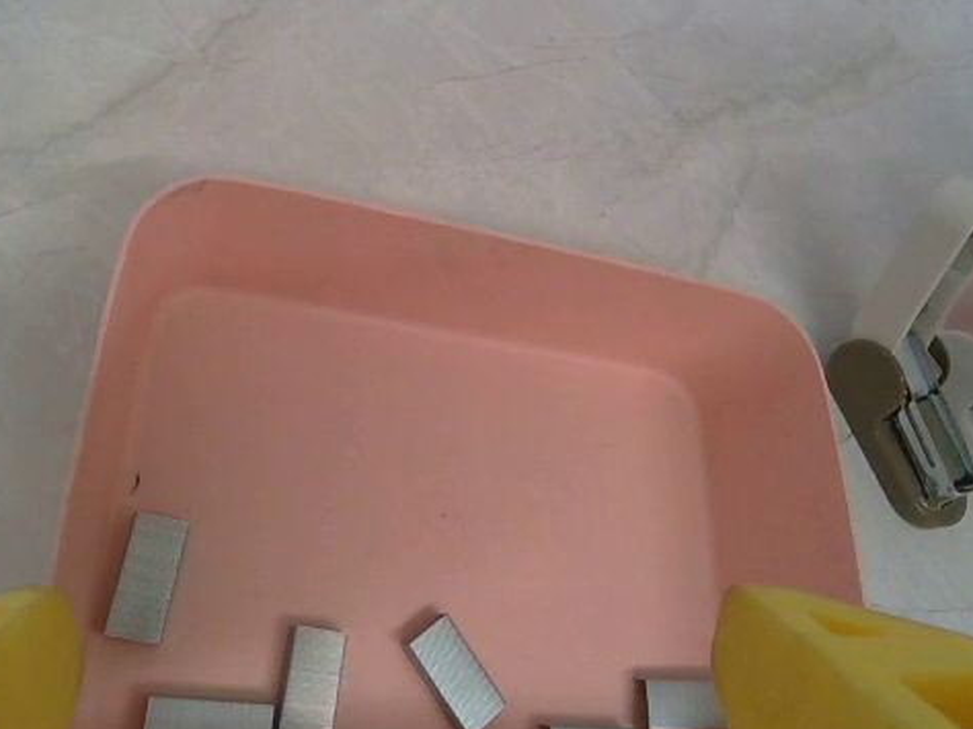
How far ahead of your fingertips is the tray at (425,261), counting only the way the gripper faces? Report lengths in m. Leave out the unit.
0.120

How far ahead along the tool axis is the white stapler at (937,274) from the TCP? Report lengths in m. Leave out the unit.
0.151

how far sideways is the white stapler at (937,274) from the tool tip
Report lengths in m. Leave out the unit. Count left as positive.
-0.161

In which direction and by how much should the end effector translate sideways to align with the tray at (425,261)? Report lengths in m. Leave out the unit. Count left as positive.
-0.008

